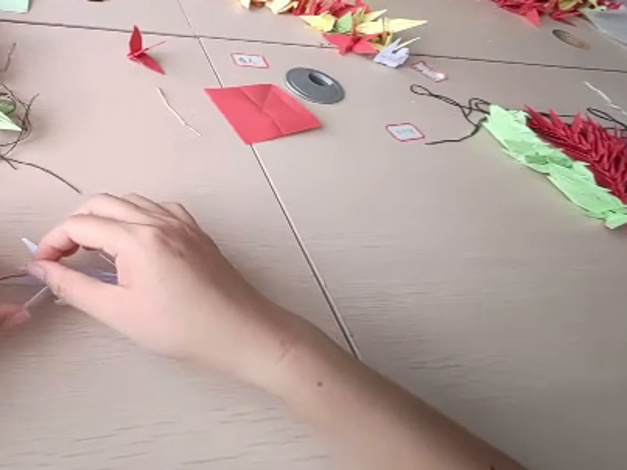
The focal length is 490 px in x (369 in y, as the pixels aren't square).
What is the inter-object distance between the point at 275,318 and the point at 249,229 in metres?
0.14

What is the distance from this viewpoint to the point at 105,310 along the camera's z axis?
0.760 feet

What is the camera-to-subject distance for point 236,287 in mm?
245

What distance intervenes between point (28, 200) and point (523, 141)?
20.05 inches

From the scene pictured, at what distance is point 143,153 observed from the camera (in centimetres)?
35.6

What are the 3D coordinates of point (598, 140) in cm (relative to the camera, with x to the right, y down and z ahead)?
(27.5, -14.1, 68.3)

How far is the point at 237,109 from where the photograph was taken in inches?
17.26

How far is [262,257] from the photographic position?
0.37 meters

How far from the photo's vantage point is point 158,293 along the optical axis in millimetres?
226

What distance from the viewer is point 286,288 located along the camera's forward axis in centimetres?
37.3

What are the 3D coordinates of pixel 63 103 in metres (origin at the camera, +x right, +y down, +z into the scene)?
(-0.175, -0.127, 0.335)

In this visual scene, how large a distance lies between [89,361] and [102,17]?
1.337 ft

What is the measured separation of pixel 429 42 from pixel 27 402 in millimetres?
728

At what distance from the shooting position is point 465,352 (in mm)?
430

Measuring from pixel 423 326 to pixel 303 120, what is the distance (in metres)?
0.22

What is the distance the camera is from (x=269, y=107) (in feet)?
1.50

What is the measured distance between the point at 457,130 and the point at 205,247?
42.4cm

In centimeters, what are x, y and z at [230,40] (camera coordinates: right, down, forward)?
(-6.7, -26.8, 51.1)
